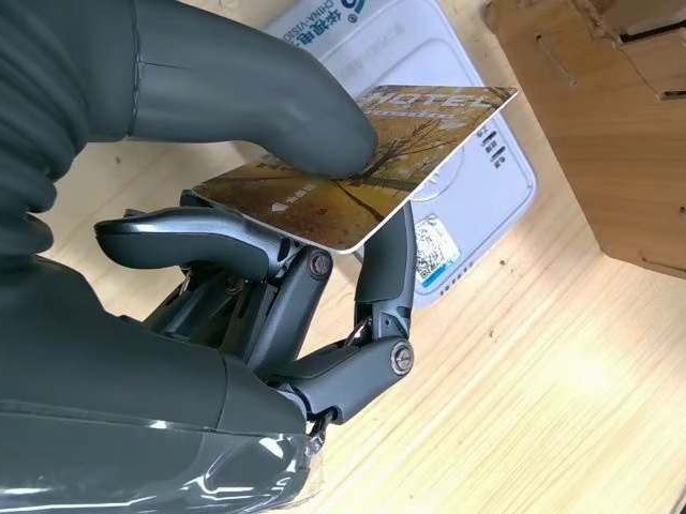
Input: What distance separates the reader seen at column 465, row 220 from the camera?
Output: 7.6 in
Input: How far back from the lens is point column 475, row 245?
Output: 7.7 in
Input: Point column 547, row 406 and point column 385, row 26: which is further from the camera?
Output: point column 547, row 406
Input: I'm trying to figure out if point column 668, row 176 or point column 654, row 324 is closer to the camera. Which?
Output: point column 668, row 176
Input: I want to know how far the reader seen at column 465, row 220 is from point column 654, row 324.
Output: 7.4 in
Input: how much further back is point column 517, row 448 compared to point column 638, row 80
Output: 3.9 in
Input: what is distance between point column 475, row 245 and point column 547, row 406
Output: 5.2 in
